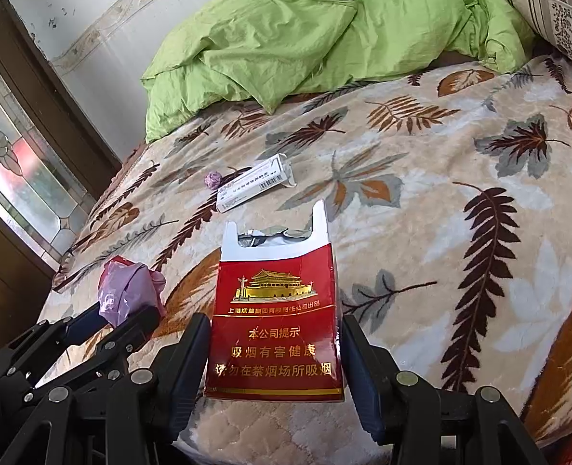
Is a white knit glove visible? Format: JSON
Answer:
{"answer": false}
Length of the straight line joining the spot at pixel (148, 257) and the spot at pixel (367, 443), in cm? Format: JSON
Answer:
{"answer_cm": 37.9}
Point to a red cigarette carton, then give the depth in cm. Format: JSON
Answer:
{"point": [275, 333], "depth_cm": 11.1}
